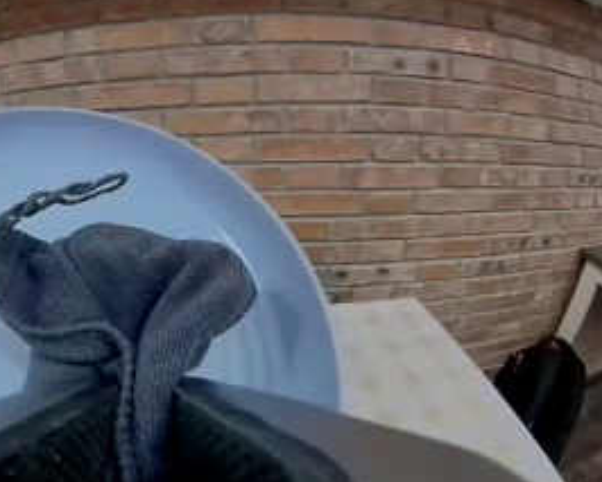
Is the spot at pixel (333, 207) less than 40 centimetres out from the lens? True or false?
False.

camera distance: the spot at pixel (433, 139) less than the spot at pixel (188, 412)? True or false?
False.

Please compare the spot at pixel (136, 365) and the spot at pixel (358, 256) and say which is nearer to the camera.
The spot at pixel (136, 365).

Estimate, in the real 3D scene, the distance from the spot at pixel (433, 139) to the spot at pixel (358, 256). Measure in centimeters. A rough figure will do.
33 centimetres.

